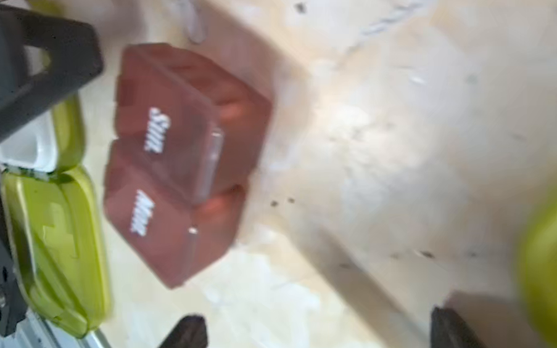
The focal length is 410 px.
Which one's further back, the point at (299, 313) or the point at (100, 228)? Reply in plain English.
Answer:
Between the point at (299, 313) and the point at (100, 228), the more distant from the lens is the point at (100, 228).
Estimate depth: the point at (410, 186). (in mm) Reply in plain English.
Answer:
By my estimate, the point at (410, 186) is 97 millimeters from the camera.
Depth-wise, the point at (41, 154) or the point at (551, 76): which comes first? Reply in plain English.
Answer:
Of the point at (41, 154) and the point at (551, 76), nearest the camera position is the point at (551, 76).
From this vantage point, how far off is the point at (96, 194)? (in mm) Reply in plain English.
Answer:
The point at (96, 194) lies at roughly 190 millimeters from the camera.
